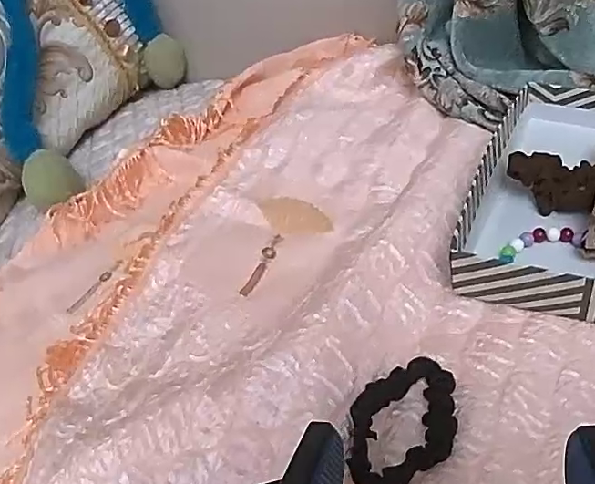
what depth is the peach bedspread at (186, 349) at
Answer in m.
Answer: Maybe 0.333 m.
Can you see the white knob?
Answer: No.
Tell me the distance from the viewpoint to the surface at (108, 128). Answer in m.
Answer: Around 0.682 m.
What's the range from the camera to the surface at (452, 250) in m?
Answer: Estimated at 0.301 m.
